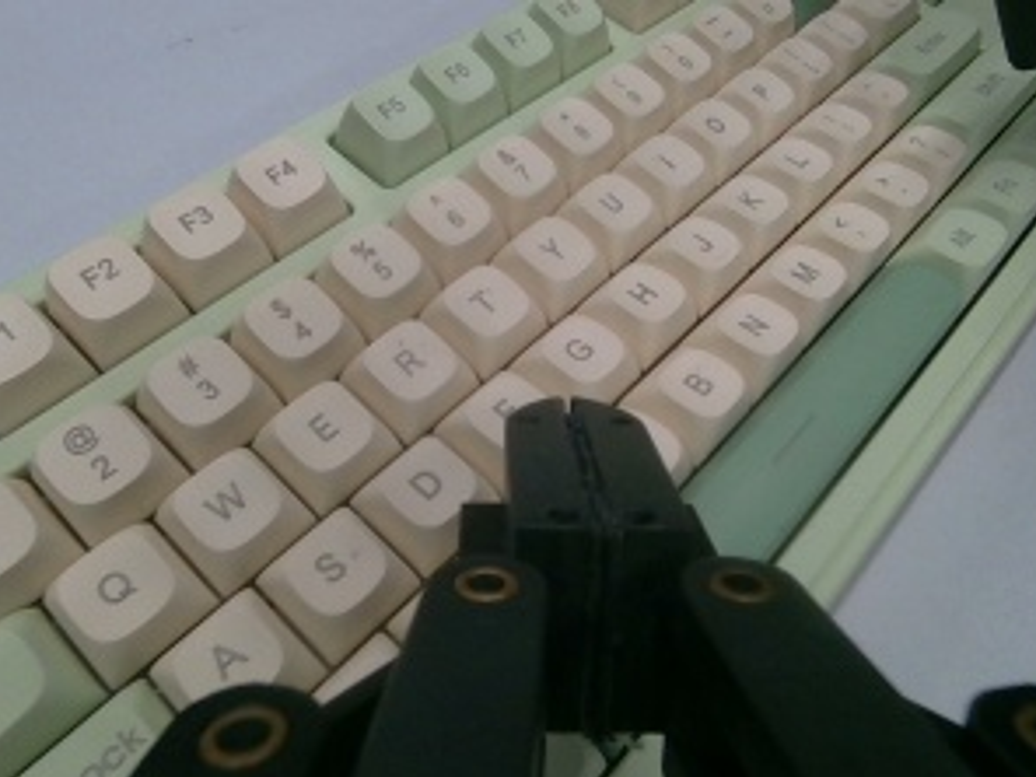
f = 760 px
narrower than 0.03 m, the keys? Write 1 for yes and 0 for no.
1
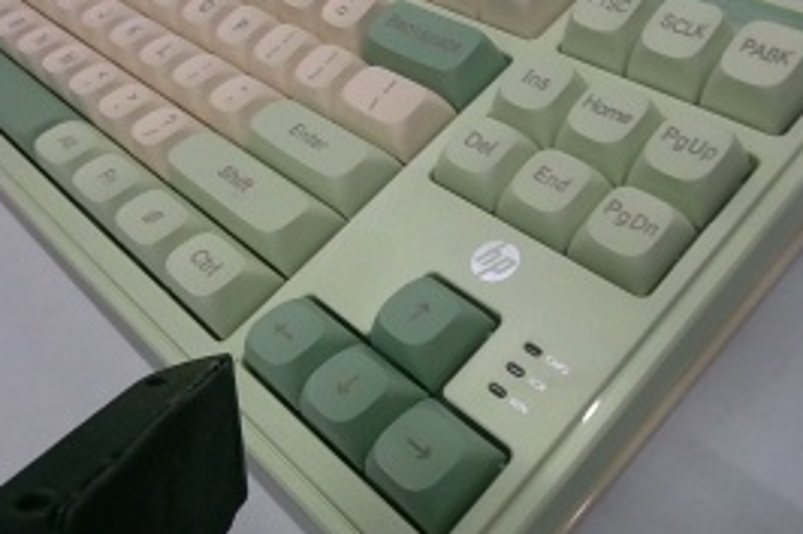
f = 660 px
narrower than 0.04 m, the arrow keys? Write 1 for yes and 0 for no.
1
